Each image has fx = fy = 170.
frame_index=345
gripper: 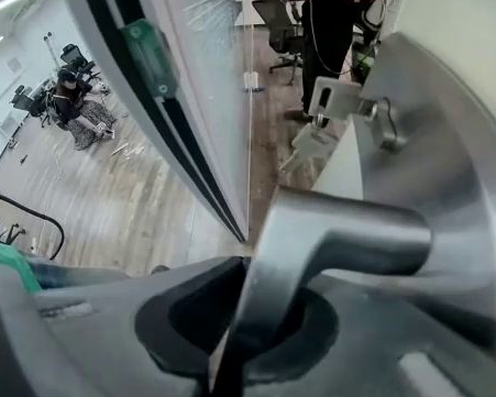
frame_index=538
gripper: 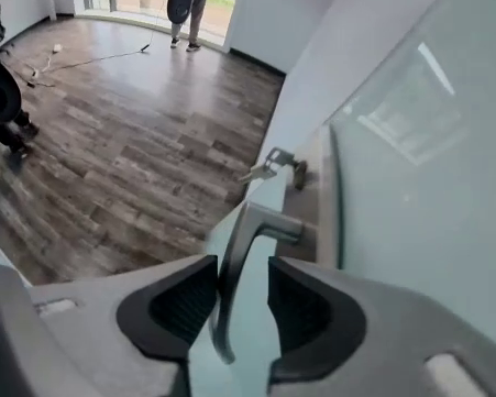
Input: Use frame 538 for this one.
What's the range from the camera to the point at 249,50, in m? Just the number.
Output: 1.79
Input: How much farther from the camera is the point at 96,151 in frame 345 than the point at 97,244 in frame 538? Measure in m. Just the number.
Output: 0.56
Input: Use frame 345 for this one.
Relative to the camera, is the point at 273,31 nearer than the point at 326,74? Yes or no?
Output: No.
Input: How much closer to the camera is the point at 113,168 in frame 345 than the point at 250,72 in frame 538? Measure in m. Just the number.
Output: 0.61
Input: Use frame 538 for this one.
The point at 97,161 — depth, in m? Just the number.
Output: 0.96
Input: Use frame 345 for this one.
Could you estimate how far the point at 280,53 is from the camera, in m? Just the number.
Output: 1.44
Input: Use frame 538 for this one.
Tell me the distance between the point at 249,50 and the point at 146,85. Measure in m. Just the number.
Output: 1.50
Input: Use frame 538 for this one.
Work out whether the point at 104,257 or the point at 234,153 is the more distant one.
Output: point at 234,153
